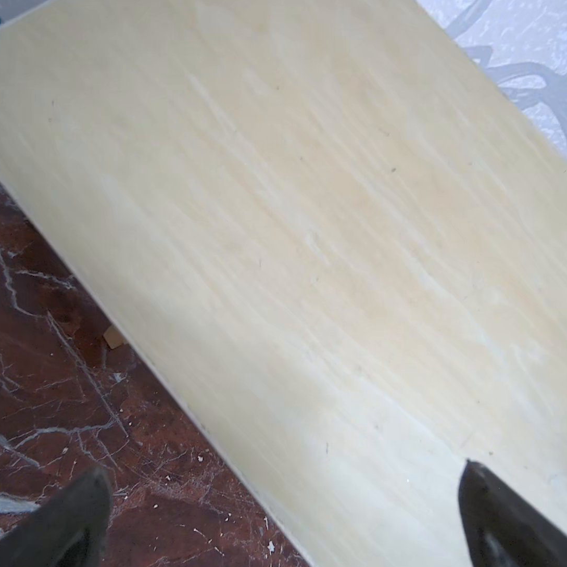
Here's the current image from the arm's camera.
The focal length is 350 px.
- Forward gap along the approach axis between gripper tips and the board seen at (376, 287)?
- 4.7 in
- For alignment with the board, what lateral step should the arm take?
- right: 2.1 in
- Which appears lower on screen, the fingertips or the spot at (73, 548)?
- the spot at (73, 548)
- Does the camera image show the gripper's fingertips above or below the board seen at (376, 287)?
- below
